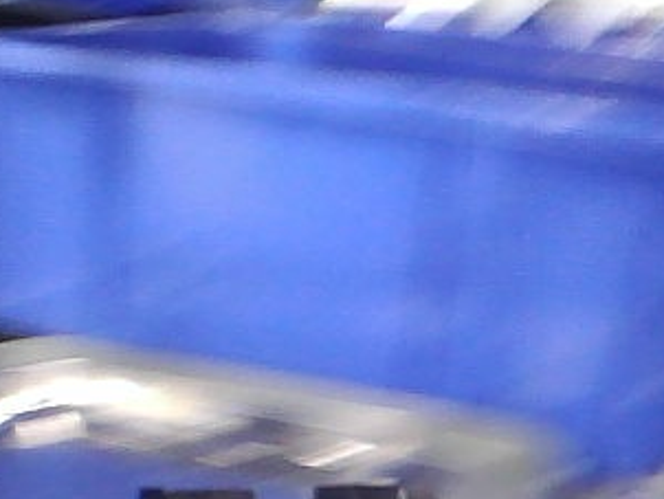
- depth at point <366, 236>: 21.3 inches.
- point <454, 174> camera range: 20.4 inches.
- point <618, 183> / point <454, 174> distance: 2.9 inches.
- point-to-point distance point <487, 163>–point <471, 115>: 0.9 inches.
